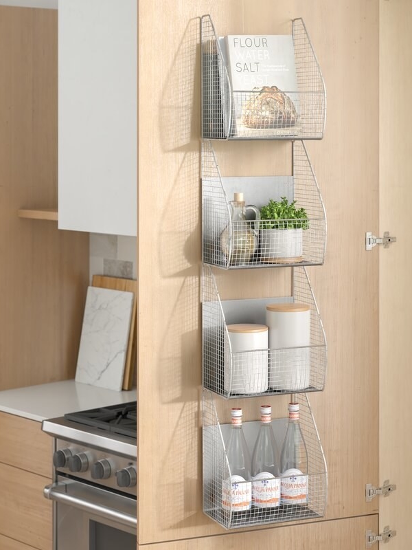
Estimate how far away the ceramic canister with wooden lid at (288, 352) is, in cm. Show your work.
Edges: (288, 302), (288, 391)
True size ~ 22.5 cm
Size in pixels = 391 - 302 = 89 px
Focal length ~ 1720 px
Distance = focal length * true size / size in pixels = 1720 * 22.5 / 89 = 434.8 cm
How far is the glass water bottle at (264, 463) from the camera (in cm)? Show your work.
Edges: (264, 405), (266, 509)
True size ~ 27.1 cm
Size in pixels = sqrt((266 - 264)**2 + (509 - 405)**2) = 104 px
Distance = focal length * true size / size in pixels = 1720 * 27.1 / 104 = 448.2 cm
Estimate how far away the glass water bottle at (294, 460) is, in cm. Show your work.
Edges: (294, 402), (294, 505)
True size ~ 27.3 cm
Size in pixels = 505 - 402 = 103 px
Distance = focal length * true size / size in pixels = 1720 * 27.3 / 103 = 455.9 cm
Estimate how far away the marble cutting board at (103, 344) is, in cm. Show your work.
Edges: (111, 289), (97, 387)
True size ~ 36.1 cm
Size in pixels = sqrt((111 - 97)**2 + (387 - 289)**2) = 99 px
Distance = focal length * true size / size in pixels = 1720 * 36.1 / 99 = 627.2 cm
